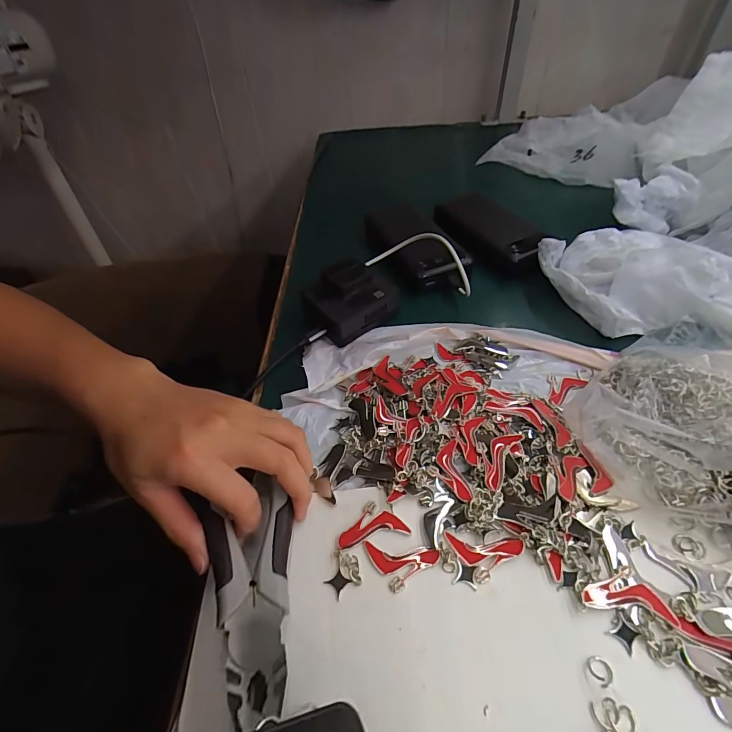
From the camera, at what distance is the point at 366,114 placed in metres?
0.736

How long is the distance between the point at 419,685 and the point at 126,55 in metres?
1.093

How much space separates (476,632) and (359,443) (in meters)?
0.137

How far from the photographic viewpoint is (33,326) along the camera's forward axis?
0.295 metres

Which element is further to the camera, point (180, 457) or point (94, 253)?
point (94, 253)

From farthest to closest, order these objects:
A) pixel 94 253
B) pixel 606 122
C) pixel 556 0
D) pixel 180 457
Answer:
pixel 94 253 → pixel 556 0 → pixel 606 122 → pixel 180 457

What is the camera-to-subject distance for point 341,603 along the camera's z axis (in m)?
0.226

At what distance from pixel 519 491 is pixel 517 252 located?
267 millimetres

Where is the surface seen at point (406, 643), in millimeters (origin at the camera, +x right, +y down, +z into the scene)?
(22, 154, 213)

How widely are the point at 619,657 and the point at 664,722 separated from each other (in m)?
0.027

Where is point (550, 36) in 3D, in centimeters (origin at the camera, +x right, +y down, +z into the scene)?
(31.7, -56.6, 65.6)

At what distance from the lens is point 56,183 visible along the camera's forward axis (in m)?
0.821

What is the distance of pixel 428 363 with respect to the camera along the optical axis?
34.3cm

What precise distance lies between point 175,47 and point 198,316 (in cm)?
56.8

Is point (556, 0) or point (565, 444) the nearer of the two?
point (565, 444)

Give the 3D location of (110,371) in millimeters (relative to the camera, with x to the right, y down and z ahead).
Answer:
(-181, 4, 271)

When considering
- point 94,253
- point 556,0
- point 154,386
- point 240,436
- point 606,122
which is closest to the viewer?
point 240,436

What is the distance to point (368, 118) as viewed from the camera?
750 mm

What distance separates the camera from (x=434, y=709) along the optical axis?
0.637ft

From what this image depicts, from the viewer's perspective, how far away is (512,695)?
195 millimetres

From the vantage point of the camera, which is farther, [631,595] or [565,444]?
[565,444]

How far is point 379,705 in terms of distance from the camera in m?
0.197
